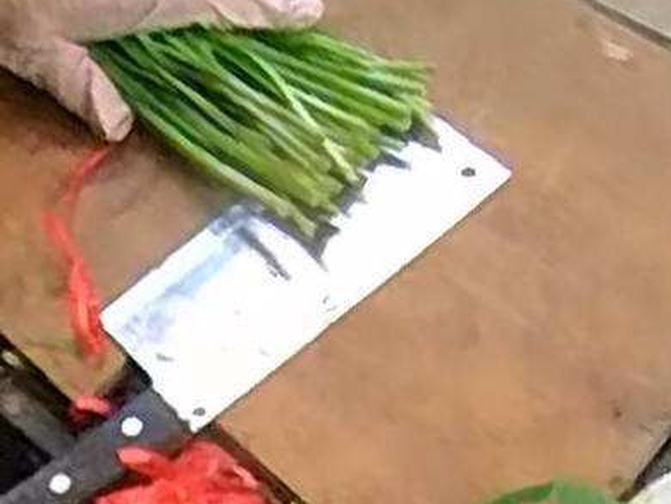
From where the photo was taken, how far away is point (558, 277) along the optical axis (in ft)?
1.614

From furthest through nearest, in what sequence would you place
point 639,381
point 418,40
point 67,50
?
point 418,40 → point 67,50 → point 639,381

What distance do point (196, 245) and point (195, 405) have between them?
72mm

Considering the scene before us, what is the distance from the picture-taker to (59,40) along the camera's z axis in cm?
51.6

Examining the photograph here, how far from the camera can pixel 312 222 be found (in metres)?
0.504

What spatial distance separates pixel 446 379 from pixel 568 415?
0.047m

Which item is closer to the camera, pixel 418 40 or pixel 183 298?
pixel 183 298

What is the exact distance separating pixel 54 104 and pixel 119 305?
0.111 m

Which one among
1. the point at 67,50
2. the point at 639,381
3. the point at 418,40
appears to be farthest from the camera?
the point at 418,40

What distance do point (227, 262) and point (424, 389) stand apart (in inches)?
3.78

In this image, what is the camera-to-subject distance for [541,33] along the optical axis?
571 mm

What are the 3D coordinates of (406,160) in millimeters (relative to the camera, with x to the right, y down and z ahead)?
(31, -39, 528)

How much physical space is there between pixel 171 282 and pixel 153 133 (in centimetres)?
7.3

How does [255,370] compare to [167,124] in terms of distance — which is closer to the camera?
[255,370]

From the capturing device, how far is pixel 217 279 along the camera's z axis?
0.496 m

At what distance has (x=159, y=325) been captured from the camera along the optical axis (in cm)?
48.3

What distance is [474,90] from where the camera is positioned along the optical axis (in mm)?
552

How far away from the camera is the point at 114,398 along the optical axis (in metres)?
0.474

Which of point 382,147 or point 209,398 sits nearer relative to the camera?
point 209,398

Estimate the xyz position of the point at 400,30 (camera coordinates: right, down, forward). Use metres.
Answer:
(0.031, -0.106, 0.583)

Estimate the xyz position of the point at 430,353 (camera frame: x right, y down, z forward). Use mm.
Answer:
(36, 39, 475)

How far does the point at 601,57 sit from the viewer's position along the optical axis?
1.824 feet

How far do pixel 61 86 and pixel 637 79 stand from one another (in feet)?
0.829
